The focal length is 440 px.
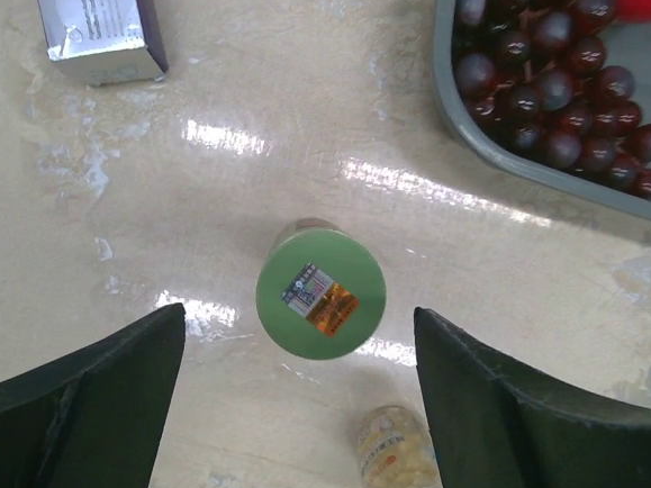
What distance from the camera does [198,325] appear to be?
270mm

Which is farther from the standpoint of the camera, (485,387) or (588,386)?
(588,386)

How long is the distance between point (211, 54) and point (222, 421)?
224 mm

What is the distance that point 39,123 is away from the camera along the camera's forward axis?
0.827 ft

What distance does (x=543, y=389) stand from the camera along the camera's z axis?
79 mm

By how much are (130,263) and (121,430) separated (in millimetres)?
183

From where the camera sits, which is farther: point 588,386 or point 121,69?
point 588,386

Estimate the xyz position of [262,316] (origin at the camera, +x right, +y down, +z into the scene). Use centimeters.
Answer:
(-2.3, 2.7, 16.3)

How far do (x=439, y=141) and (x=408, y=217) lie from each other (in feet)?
0.16

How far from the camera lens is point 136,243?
0.861ft

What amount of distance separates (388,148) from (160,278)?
6.26 inches

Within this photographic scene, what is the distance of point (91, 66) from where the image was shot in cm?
22.4

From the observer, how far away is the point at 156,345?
11.9 cm

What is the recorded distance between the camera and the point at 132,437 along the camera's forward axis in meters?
0.10

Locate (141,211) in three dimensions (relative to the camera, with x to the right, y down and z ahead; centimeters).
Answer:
(-11.0, -1.9, 26.1)

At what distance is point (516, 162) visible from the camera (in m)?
0.20

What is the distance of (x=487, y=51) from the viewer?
0.717 feet

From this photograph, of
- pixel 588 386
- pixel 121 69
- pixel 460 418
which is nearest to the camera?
pixel 460 418

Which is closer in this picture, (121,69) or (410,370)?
(121,69)

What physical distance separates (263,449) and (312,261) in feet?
0.58

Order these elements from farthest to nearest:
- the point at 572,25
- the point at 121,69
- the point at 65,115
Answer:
the point at 65,115 → the point at 121,69 → the point at 572,25

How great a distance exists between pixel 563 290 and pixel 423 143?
5.18 inches

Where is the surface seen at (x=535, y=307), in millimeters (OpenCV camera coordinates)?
(135, 41, 281)
